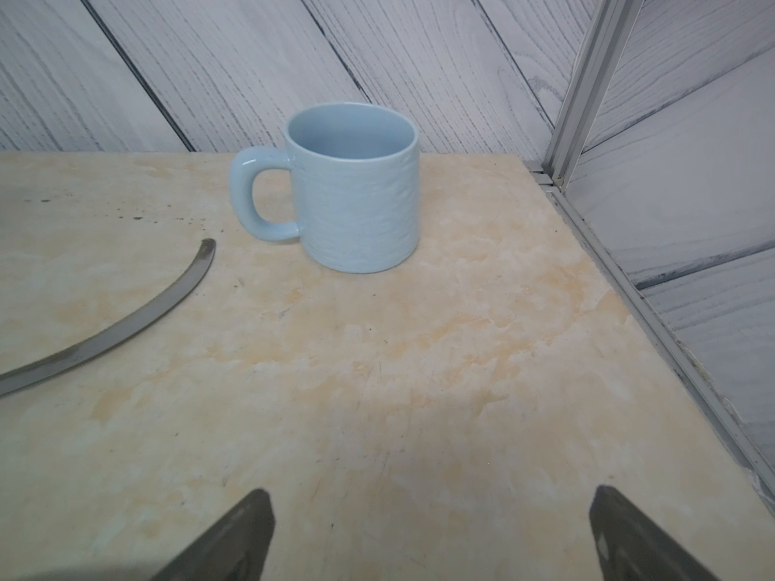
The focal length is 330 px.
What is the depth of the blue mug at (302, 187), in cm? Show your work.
Physical size ~ 11.8 cm
Endpoints: (229, 187), (418, 187)
Size in the image = 418 - 229 = 189 px
Distance from the camera = focal length * physical size / size in the image = 330 * 11.8 / 189 = 20.6 cm
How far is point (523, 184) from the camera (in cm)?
36.0
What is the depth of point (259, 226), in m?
0.225
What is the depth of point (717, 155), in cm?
27.2
